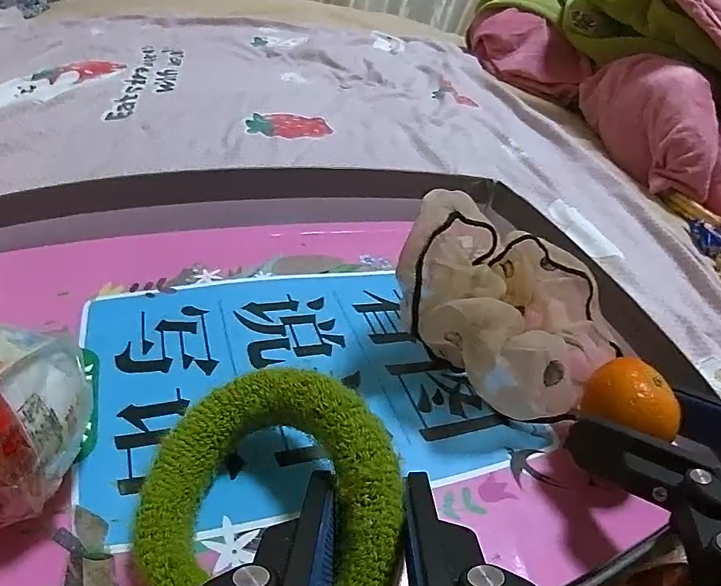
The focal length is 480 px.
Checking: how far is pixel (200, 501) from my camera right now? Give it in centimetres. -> 11.7 cm
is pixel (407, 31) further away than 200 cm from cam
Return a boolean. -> false
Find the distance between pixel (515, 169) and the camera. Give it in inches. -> 16.2 in
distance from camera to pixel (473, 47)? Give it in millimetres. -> 894 mm
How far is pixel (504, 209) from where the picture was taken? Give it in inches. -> 11.4 in
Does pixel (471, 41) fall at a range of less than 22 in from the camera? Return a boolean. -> false
